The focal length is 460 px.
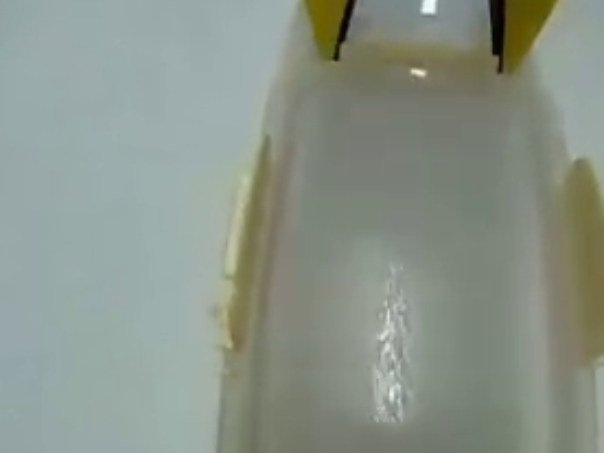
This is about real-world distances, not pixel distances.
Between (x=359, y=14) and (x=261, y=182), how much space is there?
0.107 m

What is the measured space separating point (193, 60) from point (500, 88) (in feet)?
0.449

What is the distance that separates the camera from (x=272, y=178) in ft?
0.542

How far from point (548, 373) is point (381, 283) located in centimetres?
5.8

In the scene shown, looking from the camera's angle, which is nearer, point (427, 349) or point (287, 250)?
point (427, 349)

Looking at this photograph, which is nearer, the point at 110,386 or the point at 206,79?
the point at 110,386

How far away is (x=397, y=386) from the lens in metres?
0.125

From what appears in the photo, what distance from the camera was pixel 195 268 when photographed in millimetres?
154

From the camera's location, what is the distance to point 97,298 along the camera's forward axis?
157 millimetres

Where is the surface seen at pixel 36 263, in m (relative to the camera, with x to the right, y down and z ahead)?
(-0.112, 0.007, 0.171)

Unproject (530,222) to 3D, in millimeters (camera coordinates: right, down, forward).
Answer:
(76, -4, 143)

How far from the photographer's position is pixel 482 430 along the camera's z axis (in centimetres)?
11.5

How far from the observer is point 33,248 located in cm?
17.5

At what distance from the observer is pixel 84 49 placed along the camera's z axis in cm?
23.9

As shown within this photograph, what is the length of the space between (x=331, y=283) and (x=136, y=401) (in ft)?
0.242

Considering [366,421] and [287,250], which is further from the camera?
[287,250]

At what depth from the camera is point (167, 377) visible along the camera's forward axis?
138 mm

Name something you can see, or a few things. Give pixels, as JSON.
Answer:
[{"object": "clear plastic food container", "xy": [410, 357]}]
